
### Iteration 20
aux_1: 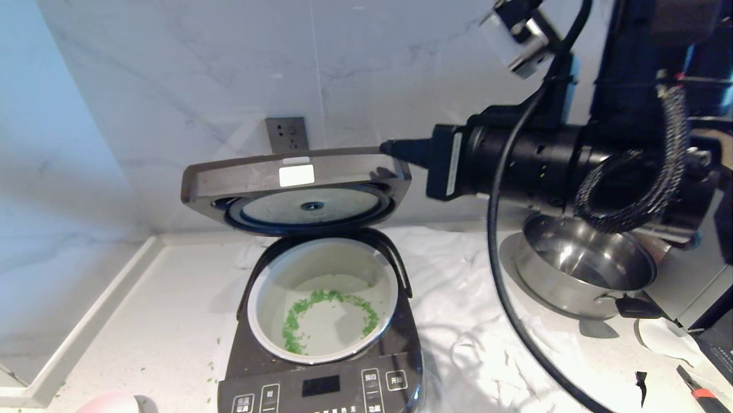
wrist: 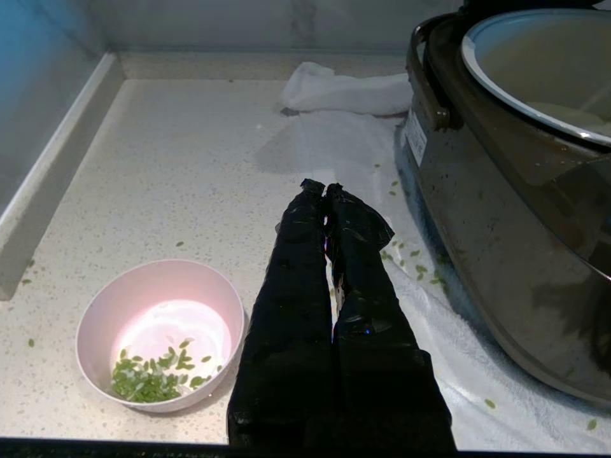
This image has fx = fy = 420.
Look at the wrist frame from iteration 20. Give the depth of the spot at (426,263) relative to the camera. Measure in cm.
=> 39.5 centimeters.
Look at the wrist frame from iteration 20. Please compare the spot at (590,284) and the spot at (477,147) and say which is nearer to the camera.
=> The spot at (590,284).

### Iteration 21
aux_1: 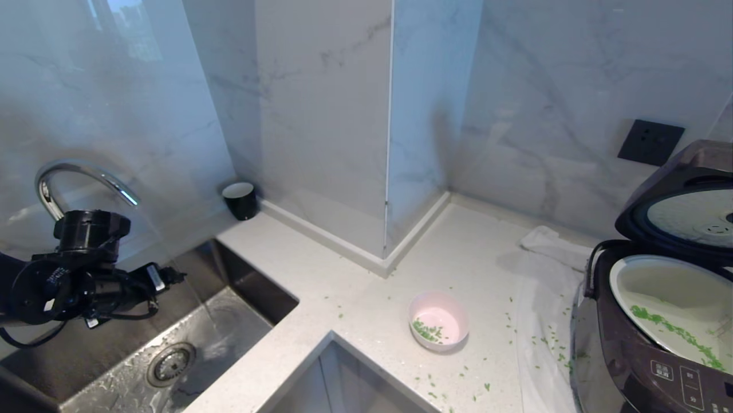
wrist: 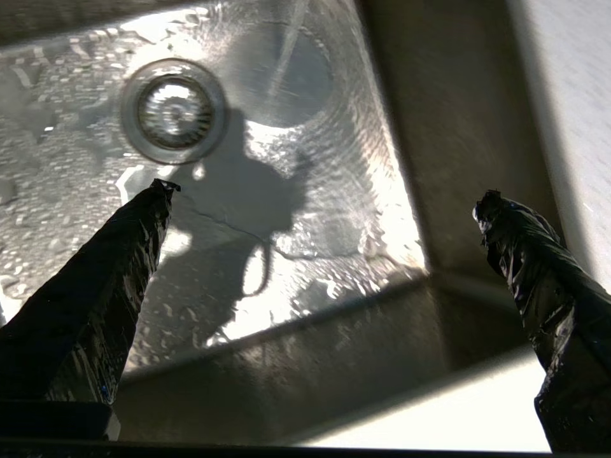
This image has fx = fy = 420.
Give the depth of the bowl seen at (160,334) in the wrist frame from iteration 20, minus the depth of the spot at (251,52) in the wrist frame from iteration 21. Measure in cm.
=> -12.9 centimeters.
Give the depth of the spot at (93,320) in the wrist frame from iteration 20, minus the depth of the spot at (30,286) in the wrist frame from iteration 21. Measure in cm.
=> -12.0 centimeters.
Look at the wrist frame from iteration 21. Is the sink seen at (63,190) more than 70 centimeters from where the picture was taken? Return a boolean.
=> False
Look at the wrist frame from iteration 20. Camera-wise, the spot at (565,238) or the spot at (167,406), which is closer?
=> The spot at (565,238).
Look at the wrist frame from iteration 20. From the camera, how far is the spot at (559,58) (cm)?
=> 42.5 centimeters.
